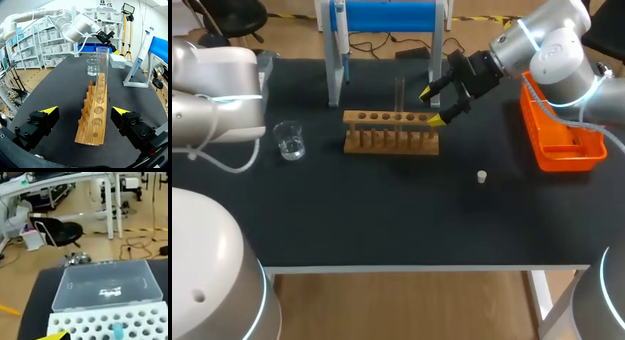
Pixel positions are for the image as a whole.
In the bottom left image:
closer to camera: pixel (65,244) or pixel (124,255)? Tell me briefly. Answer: Should be pixel (65,244).
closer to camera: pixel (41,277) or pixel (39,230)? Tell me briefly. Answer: Should be pixel (41,277).
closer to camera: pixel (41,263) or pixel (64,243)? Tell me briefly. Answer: Should be pixel (64,243).
